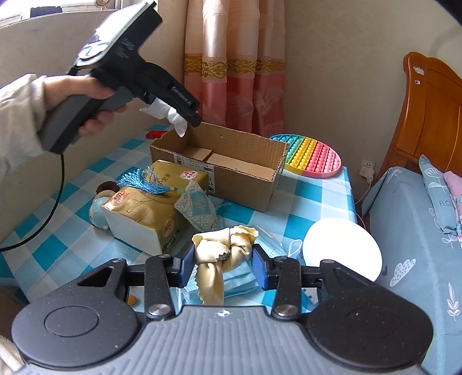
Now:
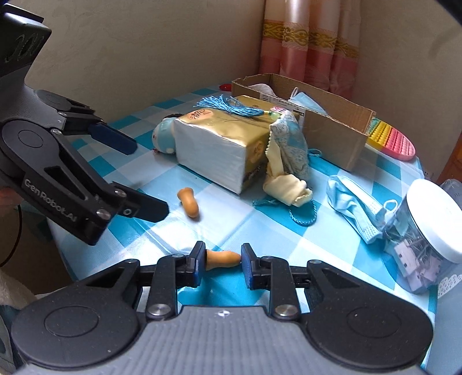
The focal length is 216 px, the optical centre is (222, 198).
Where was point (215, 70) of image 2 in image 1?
[141, 118]
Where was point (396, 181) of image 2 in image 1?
[315, 206]
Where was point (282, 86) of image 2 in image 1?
[200, 132]
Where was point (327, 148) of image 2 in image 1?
[239, 195]
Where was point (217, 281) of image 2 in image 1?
hidden
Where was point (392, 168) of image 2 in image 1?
[313, 191]
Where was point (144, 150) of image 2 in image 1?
[86, 225]
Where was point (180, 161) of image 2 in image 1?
[115, 235]
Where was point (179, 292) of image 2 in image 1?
hidden
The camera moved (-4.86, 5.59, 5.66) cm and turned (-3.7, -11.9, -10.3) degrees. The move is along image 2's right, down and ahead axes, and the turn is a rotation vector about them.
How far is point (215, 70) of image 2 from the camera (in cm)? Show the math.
Match in image 1: (141, 118)
Lens distortion: too large to triangulate
Depth by eye ≈ 51.2 cm
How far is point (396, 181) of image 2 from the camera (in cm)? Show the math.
Match in image 1: (315, 206)
Lens distortion: too large to triangulate
Depth by eye ≈ 26.6 cm
